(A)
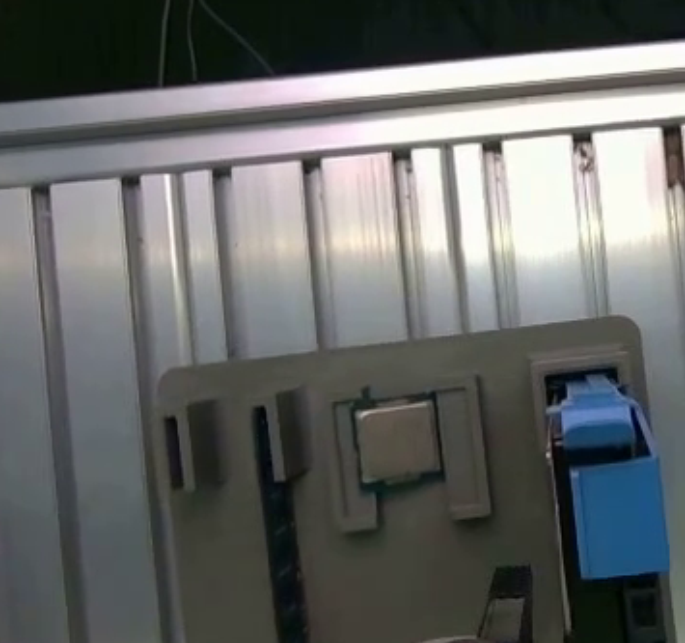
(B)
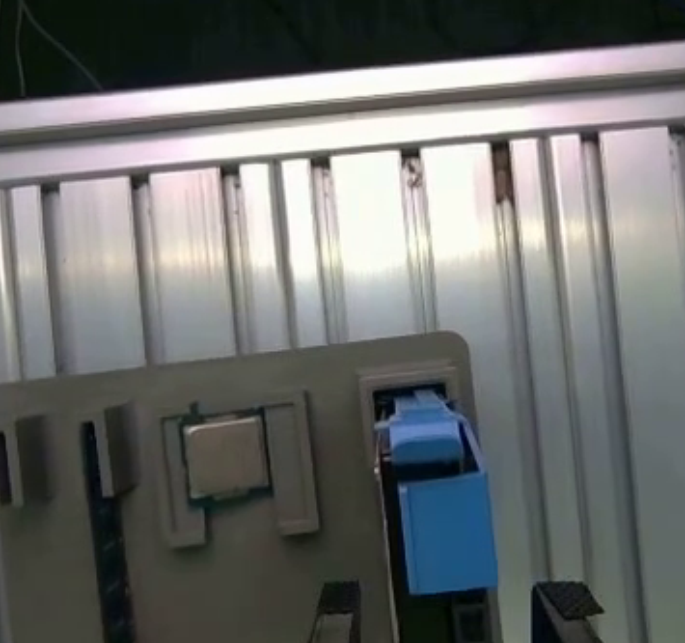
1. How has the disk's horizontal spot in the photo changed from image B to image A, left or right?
Right.
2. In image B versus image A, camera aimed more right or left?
Right.
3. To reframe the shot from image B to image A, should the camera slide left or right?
Left.
